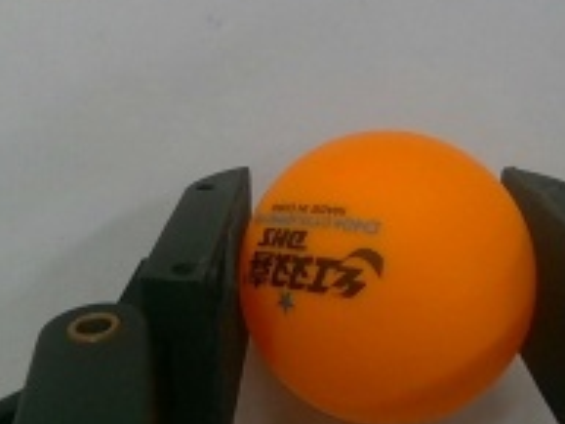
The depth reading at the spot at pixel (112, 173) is 125mm.
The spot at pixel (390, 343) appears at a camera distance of 76mm.
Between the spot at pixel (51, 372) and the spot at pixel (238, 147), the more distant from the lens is the spot at pixel (238, 147).
